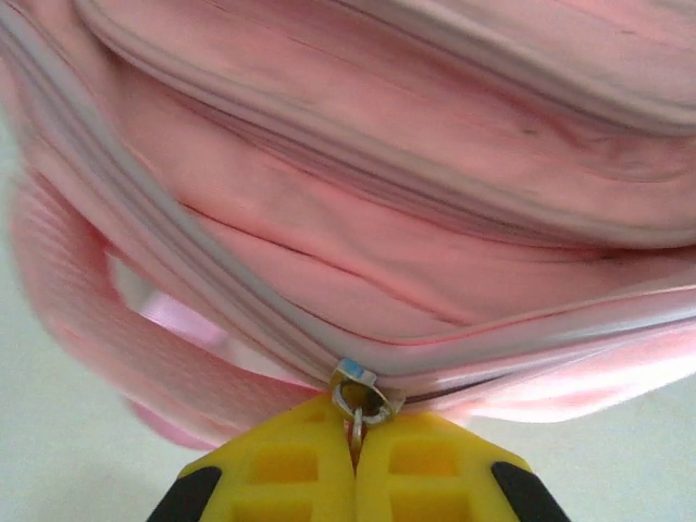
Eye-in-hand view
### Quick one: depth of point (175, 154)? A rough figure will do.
roughly 10cm

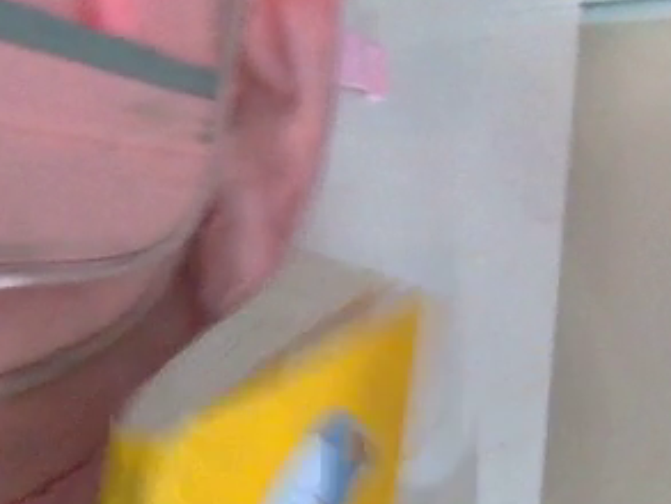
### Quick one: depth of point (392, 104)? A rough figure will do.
roughly 47cm

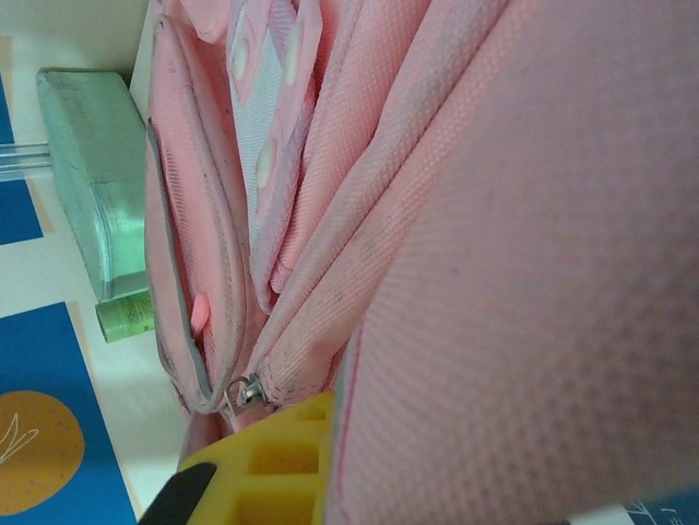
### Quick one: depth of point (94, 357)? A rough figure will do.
roughly 67cm

